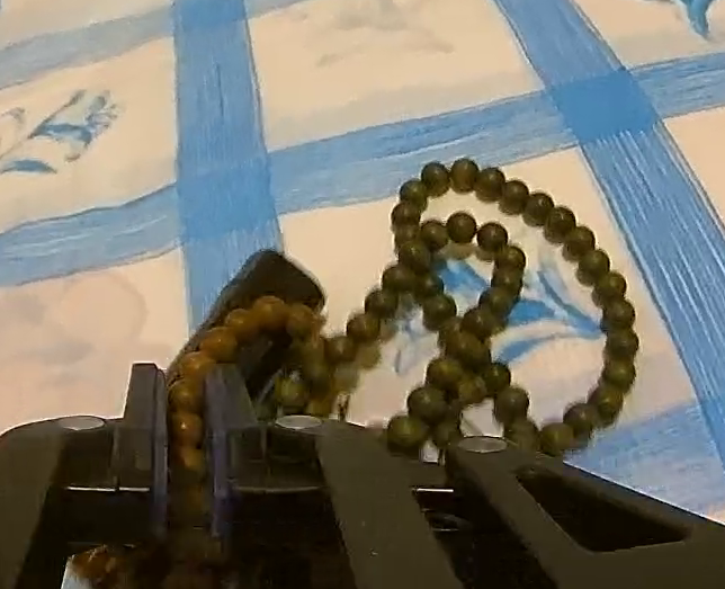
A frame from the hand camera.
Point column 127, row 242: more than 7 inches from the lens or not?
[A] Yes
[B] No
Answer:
A
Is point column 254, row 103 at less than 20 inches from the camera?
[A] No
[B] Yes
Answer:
B
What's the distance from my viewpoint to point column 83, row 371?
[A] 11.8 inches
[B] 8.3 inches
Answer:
B
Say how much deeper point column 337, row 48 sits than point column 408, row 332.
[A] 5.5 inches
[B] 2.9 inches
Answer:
B
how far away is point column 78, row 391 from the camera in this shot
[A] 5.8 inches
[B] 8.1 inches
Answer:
B
